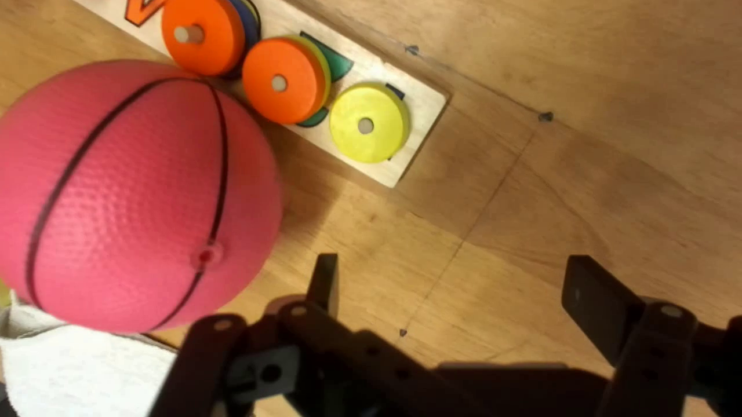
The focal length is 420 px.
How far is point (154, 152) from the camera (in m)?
0.144
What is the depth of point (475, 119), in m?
0.202
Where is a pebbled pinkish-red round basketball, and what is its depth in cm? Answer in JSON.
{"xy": [138, 197], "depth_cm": 14.0}
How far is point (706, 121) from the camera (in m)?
0.178
